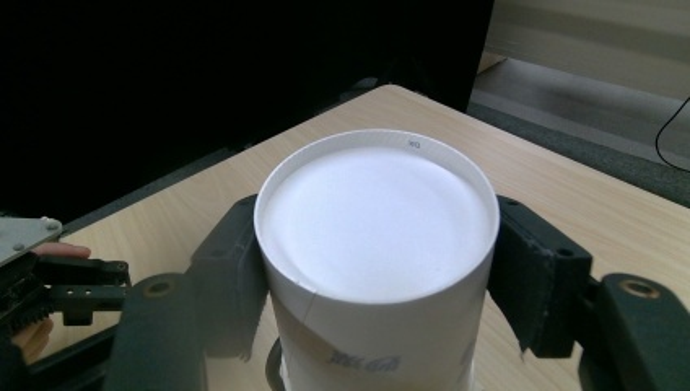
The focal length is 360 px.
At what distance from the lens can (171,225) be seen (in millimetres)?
402

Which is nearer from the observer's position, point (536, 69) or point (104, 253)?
point (104, 253)

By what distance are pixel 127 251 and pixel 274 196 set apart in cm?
36.7

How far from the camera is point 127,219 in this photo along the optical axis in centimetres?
41.8

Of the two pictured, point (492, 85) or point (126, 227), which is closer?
point (126, 227)

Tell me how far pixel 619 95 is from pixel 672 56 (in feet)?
1.90

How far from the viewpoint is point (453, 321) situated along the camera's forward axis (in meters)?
0.07

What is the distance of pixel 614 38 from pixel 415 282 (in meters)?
1.66

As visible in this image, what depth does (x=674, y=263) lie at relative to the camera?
30.3 centimetres

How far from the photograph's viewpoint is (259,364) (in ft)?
0.90

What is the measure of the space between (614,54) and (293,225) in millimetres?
1678

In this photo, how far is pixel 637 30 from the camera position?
1.22m

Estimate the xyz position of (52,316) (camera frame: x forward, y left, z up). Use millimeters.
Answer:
(323, 268, -112)

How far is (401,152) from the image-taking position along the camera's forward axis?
96 mm

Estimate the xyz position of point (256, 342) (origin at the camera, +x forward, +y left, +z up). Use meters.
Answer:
(0.288, 0.072, -0.121)

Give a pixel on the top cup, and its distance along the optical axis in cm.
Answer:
[376, 220], 8.2 cm

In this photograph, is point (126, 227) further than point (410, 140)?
Yes

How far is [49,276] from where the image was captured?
0.779 feet
